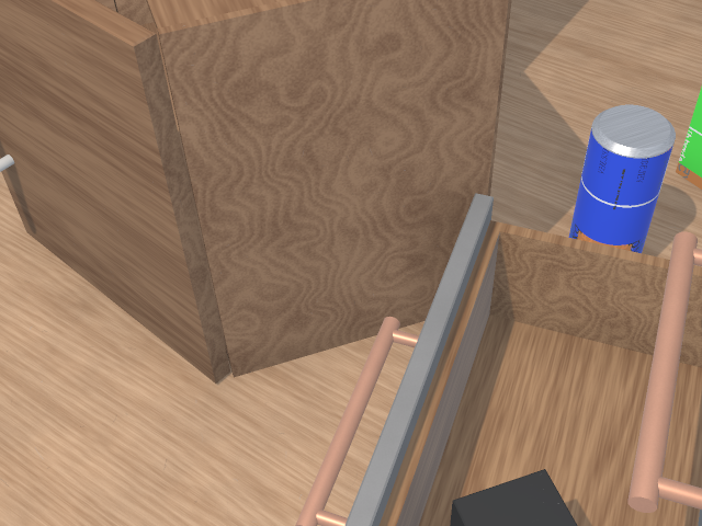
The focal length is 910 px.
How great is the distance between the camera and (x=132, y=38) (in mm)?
428

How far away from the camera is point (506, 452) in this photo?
568mm

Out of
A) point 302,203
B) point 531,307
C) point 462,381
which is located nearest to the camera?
point 302,203

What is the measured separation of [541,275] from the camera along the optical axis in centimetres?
59.7

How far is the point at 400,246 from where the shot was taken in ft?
1.955

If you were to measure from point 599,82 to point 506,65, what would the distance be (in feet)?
0.290

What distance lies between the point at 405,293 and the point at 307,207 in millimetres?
123

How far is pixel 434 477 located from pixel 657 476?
21.7 cm

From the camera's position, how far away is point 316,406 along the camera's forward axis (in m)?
0.616

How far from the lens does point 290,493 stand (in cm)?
57.2

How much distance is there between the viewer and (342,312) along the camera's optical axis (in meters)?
0.625

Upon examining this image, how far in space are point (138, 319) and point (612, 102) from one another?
1.529 feet

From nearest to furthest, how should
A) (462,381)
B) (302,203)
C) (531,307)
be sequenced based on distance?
(302,203) → (462,381) → (531,307)

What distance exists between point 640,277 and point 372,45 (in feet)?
0.749

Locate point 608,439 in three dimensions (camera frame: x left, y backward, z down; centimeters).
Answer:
(-16.1, -57.2, 11.1)

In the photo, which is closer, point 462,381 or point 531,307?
point 462,381

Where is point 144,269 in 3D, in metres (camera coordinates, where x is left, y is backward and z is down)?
(0.136, -0.593, 0.004)

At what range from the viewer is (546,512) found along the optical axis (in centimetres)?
44.8

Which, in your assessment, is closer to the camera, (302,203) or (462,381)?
(302,203)

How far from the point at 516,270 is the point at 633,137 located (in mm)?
113

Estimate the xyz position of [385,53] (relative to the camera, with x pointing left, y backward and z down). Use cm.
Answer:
(-1.8, -48.2, -11.2)

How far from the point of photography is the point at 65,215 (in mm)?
641
